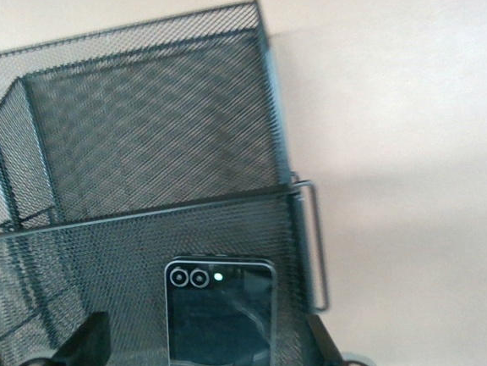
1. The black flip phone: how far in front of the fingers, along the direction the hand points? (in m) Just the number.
0.049
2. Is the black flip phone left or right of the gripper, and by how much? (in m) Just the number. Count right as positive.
0.005
